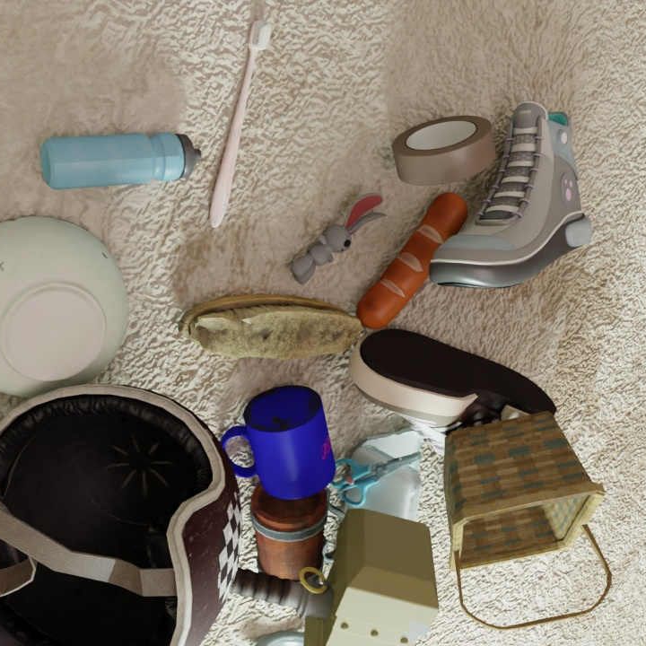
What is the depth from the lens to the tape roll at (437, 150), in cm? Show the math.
Opposite edges: (394, 160), (494, 141)
Real size across the view ≈ 9.7 cm
Size in the image = √((494 − 394)² + (160 − 141)²) = 102 px
Focal length ≈ 820 px
Distance = focal length × real size / size in the image = 820 × 9.7 / 102 = 78.0 cm
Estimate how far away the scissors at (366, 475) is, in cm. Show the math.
Opposite edges: (348, 504), (418, 452)
Real size across the view ≈ 9.1 cm
Size in the image = √((418 − 348)² + (504 − 452)²) = 87 px
Distance = focal length × real size / size in the image = 820 × 9.1 / 87 = 85.8 cm
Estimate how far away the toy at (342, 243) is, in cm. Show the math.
Opposite edges: (292, 276), (382, 197)
Real size across the view ≈ 11.6 cm
Size in the image = √((382 − 292)² + (276 − 197)²) = 120 px
Distance = focal length × real size / size in the image = 820 × 11.6 / 120 = 79.3 cm
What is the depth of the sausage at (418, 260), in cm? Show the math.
Opposite edges: (461, 197), (365, 327)
Real size across the view ≈ 16.6 cm
Size in the image = √((461 − 365)² + (327 − 197)²) = 162 px
Distance = focal length × real size / size in the image = 820 × 16.6 / 162 = 84.0 cm
